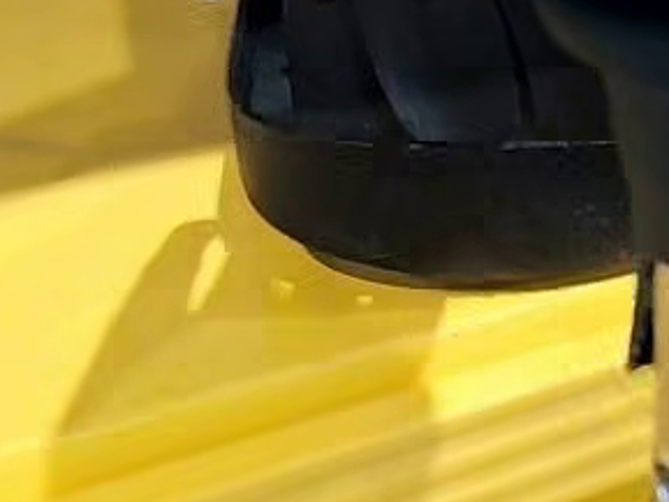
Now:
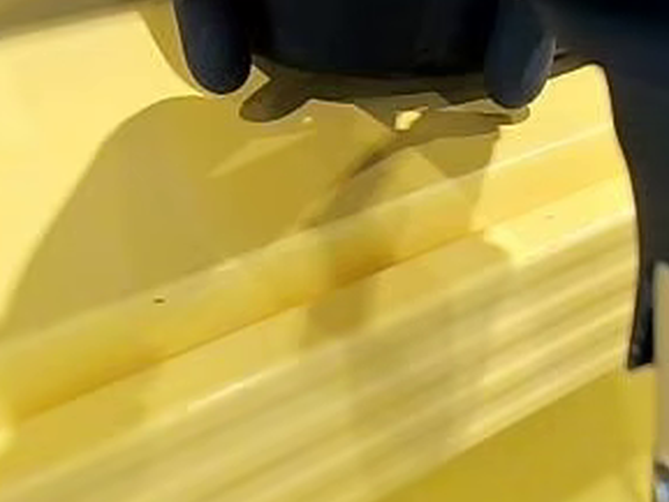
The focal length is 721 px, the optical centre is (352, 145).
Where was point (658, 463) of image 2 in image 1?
on the gripper
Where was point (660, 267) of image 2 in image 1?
on the gripper
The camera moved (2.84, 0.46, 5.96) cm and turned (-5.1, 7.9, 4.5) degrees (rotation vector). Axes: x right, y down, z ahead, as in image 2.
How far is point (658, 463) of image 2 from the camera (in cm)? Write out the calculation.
In image 1: it moves with the camera, so can't triangulate
Depth ~ 7.6 cm
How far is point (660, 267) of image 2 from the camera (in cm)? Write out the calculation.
In image 1: it moves with the camera, so can't triangulate
Depth ~ 6.8 cm
